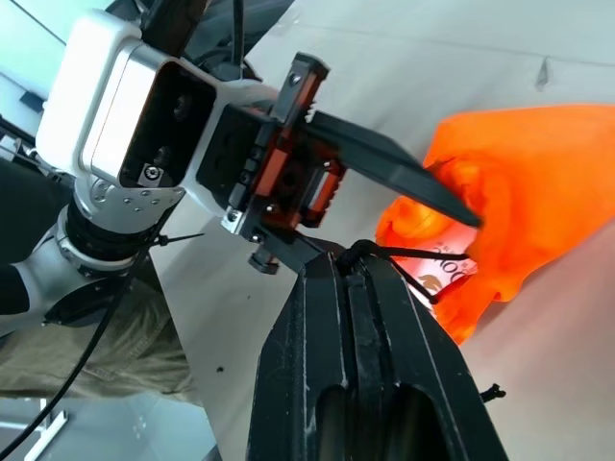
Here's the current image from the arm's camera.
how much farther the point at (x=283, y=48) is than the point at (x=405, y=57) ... 19.3cm
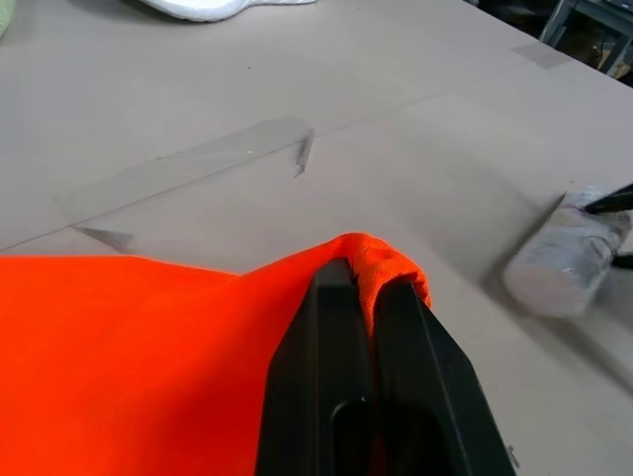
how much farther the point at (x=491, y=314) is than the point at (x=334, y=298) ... 14.4cm
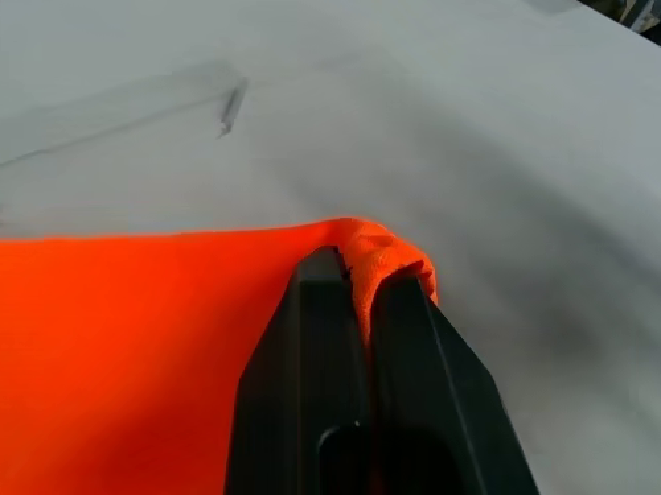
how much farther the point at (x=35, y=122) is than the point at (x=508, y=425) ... 15.8cm
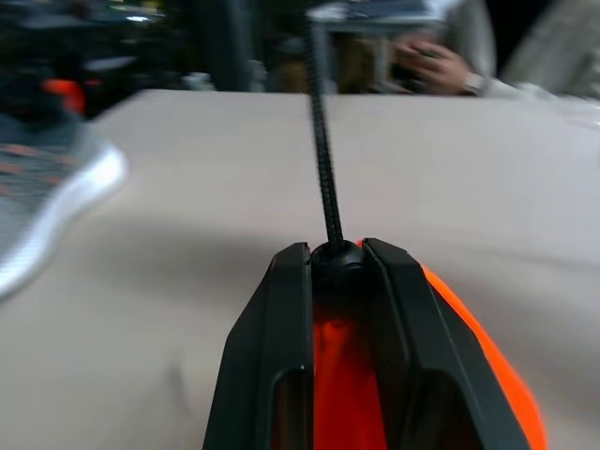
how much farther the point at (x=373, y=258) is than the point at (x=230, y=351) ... 2.2cm
